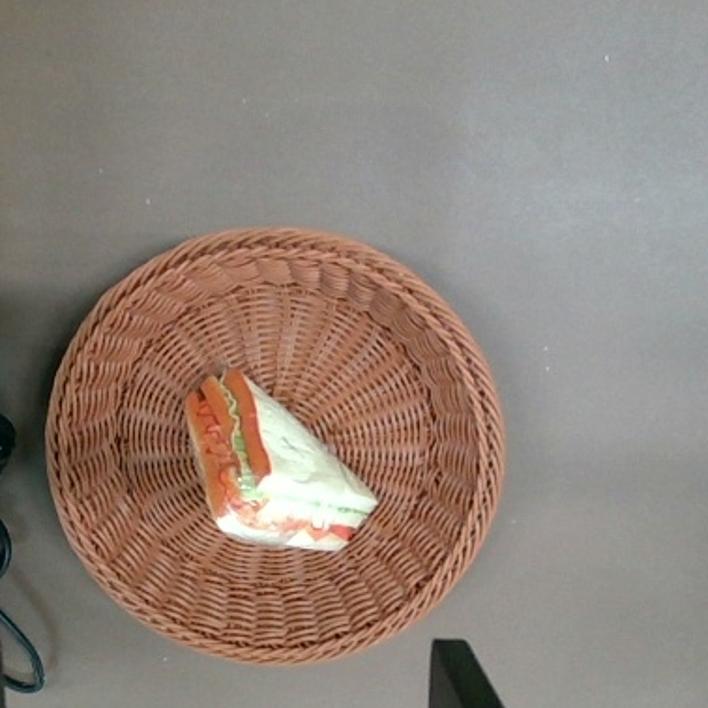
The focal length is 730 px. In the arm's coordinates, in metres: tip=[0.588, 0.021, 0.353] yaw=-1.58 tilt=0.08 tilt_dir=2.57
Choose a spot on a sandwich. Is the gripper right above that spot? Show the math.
Sandwich: at (272, 461)
Where the gripper would land: (276, 379)
Gap right in the image: about 0.001 m
Gap up in the image: about -0.027 m
Image right, in the arm's axes = (cos(yaw), sin(yaw)) = (cos(-1.58), sin(-1.58)) = (-0.009, -1.000)
Image up, in the arm's axes = (-sin(yaw), cos(yaw)) = (1.000, -0.009)
Move = gap right * image right + gap up * image up = 0.001 * (-0.009, -1.000) + (-0.027) * (1.000, -0.009) = (-0.027, -0.001) m
Target = tip + move = (0.588, 0.021) + (-0.027, -0.001) = (0.561, 0.020) m
Length of the move = sqrt((-0.027)^2 + (-0.001)^2) = 0.027 m
Lined up (within 0.02 m)? 0.027 >= 0.02, so no
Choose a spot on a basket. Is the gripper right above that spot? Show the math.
Basket: at (143, 332)
Where the gripper would land: (276, 379)
Gap right in the image: about -0.087 m
Gap up in the image: about 0.032 m
Image right, in the arm's axes = (cos(yaw), sin(yaw)) = (cos(-1.58), sin(-1.58)) = (-0.009, -1.000)
Image up, in the arm's axes = (-sin(yaw), cos(yaw)) = (1.000, -0.009)
Move = gap right * image right + gap up * image up = -0.087 * (-0.009, -1.000) + 0.032 * (1.000, -0.009) = (0.033, 0.087) m
Target = tip + move = (0.588, 0.021) + (0.033, 0.087) = (0.621, 0.108) m
Length of the move = sqrt(0.033^2 + 0.087^2) = 0.093 m
Lined up (within 0.02 m)? 0.093 >= 0.02, so no
